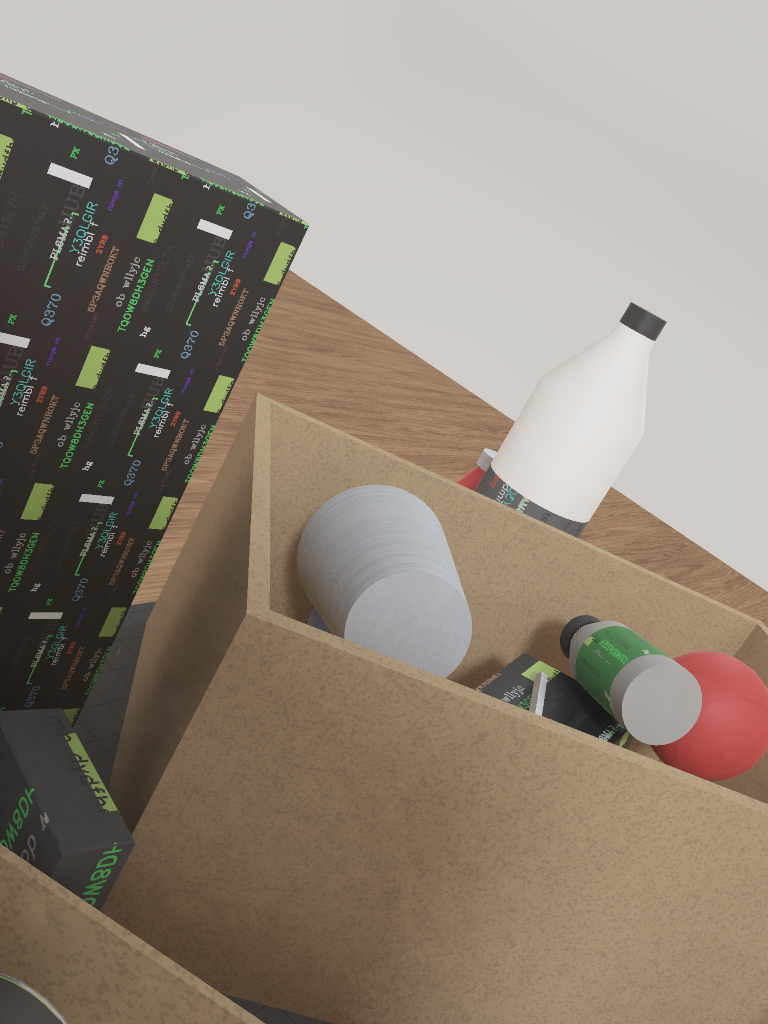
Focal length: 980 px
Input: So how far away from us is the surface at [332, 303] in this picture?
Output: 5890 mm, roughly.
Input: Tell me if the cup at [386, 577] is nearer to the camera than 300 mm.
Output: No
Input: What's the camera depth reading for the bottle at [632, 679]?
Output: It's about 483 mm away.
Input: What's the distance from my viewpoint to the surface at [278, 421]?
Output: Roughly 575 mm.
Input: Estimate depth: the surface at [51, 515].
Output: Estimated at 387 mm.
Input: Depth estimate for the surface at [131, 422], please.
Output: Close to 385 mm.
